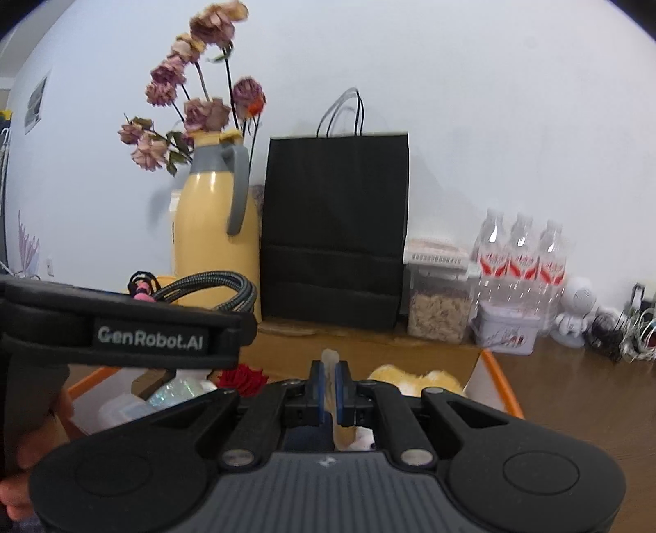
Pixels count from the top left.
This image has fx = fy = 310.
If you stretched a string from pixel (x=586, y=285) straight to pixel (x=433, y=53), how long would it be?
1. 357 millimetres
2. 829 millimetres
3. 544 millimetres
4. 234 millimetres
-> 3
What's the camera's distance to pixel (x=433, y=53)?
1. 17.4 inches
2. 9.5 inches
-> 1
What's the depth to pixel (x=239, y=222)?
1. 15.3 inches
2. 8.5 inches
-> 1
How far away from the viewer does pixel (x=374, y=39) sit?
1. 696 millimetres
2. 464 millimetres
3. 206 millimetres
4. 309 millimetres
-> 2
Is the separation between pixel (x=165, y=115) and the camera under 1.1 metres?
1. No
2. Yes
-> 2
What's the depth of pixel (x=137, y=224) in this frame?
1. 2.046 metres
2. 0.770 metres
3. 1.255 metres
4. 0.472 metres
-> 2
